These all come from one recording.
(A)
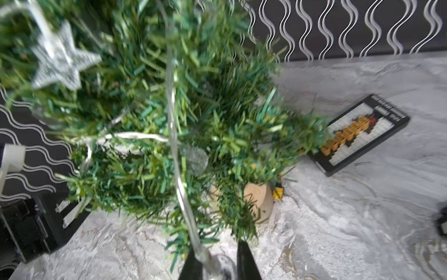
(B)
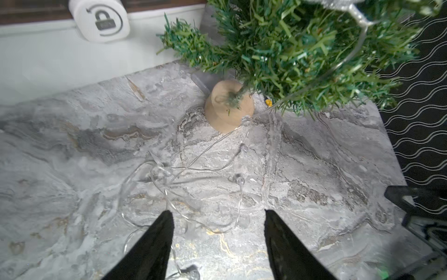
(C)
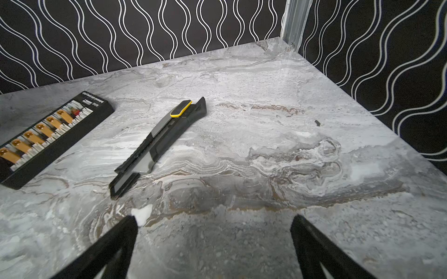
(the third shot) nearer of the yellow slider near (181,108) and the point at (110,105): the yellow slider near (181,108)
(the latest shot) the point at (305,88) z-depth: 250 millimeters
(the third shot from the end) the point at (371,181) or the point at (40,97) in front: the point at (40,97)
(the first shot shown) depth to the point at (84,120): 119 millimeters
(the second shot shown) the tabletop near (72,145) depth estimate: 240 millimeters
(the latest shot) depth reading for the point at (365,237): 126 millimeters
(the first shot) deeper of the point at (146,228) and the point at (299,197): the point at (146,228)
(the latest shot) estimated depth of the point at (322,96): 235 millimeters
